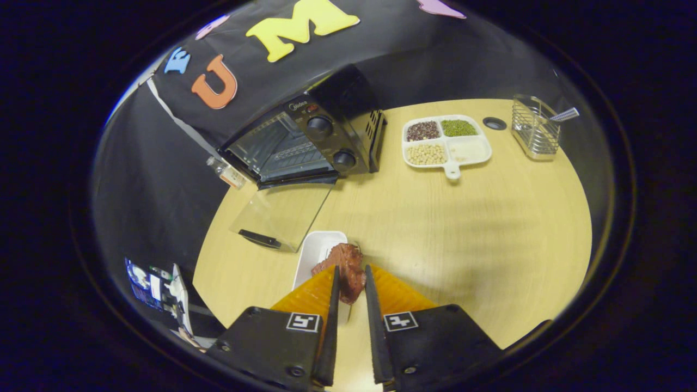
whats closer to the camera the white tray near (315, 251) or the spot at pixel (375, 91)
Use a full sentence.
Between the white tray near (315, 251) and the spot at pixel (375, 91), the one closer to the camera is the white tray near (315, 251).
What distance separates the worktop near (463, 228) from the camera? Report lengths in centimeters. Use a full sentence.
The camera's distance to the worktop near (463, 228) comes out to 19.8 cm.
Kindly provide the distance between the worktop near (463, 228) and the white tray near (315, 251). Report lengths in centimeters. Use a full sentence.
In the real scene, the worktop near (463, 228) and the white tray near (315, 251) are separated by 20.9 cm, point to point.
Does the spot at pixel (487, 144) appear closer to the camera than the spot at pixel (372, 68) in this picture?
yes
The spot at pixel (230, 230) is how far from the camera? Report lengths in centimeters. Use a full sentence.
The camera's distance to the spot at pixel (230, 230) comes out to 45.0 cm.
what depth is the spot at pixel (355, 127) at
Report lengths in centimeters. Use a full sentence.
The image puts the spot at pixel (355, 127) at a depth of 25.6 cm.
distance camera the spot at pixel (305, 115)
Report lengths in centimeters. Use a full sentence.
Seen from the camera, the spot at pixel (305, 115) lies at a depth of 20.6 cm.
